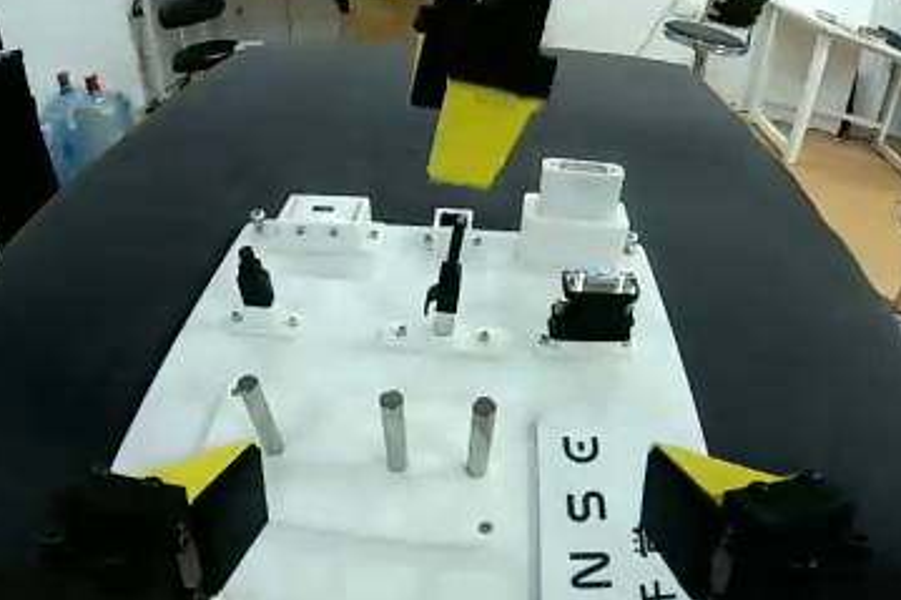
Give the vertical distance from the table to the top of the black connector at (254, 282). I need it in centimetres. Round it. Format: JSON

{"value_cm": 5}

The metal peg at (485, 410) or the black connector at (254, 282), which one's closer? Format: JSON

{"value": "metal peg"}

